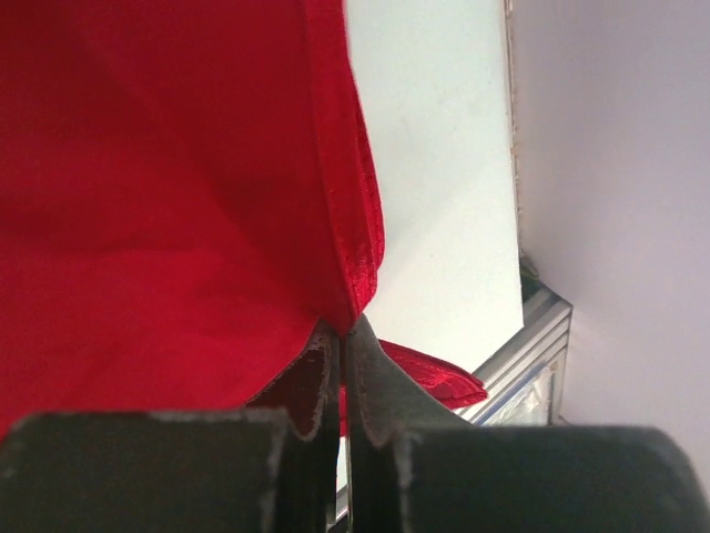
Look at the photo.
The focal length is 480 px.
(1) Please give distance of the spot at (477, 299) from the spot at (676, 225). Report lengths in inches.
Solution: 4.4 inches
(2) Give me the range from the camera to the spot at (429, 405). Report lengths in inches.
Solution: 3.2 inches
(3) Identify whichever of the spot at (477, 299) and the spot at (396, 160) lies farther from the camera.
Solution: the spot at (477, 299)
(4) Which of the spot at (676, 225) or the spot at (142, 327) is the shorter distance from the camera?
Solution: the spot at (142, 327)
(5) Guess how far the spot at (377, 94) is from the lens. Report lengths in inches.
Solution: 6.6 inches
